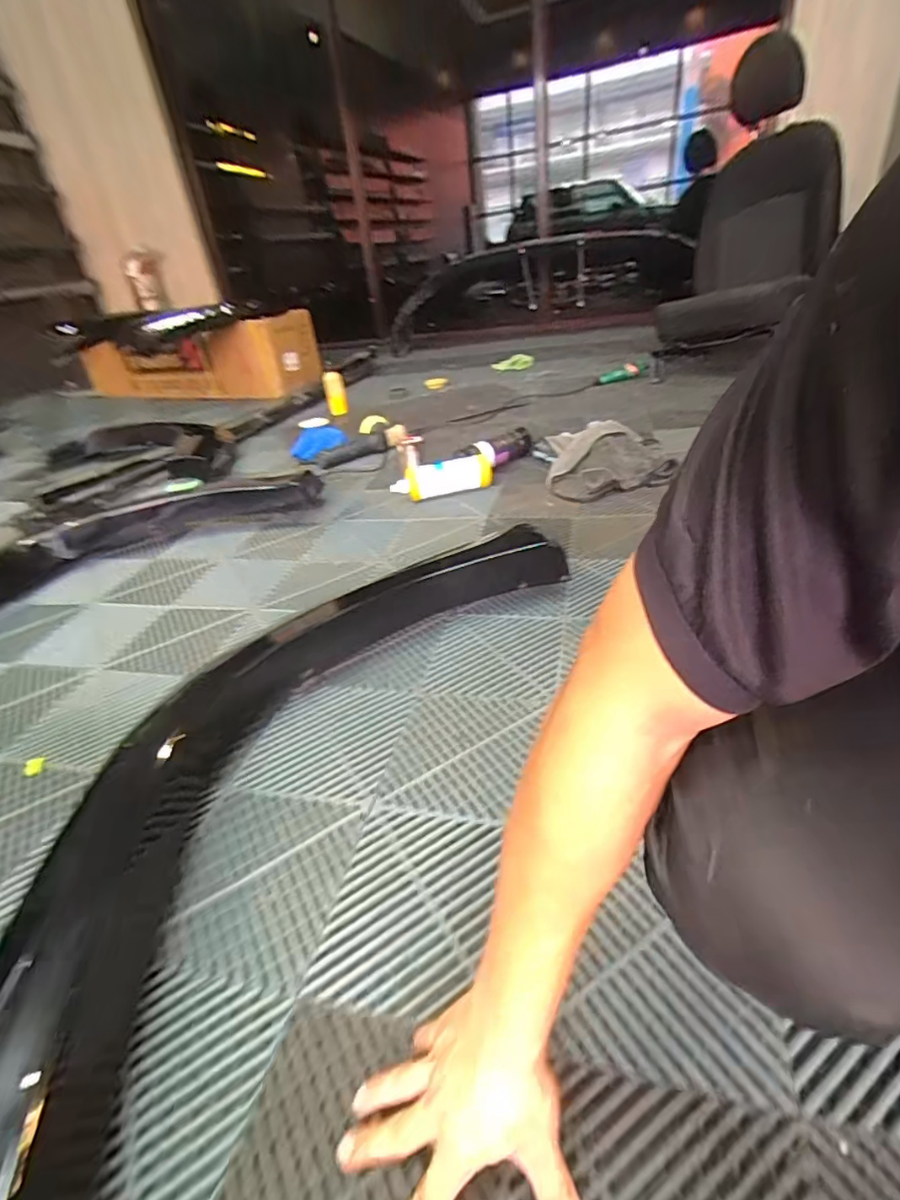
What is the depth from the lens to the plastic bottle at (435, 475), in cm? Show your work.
Edges: (390, 489), (492, 469)
Real size across the line of sight ≈ 26.7 cm
Apparent size = sqrt((492 - 390)^2 + (489 - 469)^2) = 104 px
Focal length ≈ 550 px
Distance = focal length * real size / apparent size = 550 * 26.7 / 104 = 141.2 cm
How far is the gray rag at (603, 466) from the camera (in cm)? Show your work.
Edges: (546, 486), (673, 455)
Real size across the line of sight ≈ 33.2 cm
Apparent size = sqrt((673 - 546)^2 + (486 - 455)^2) = 131 px
Distance = focal length * real size / apparent size = 550 * 33.2 / 131 = 139.4 cm
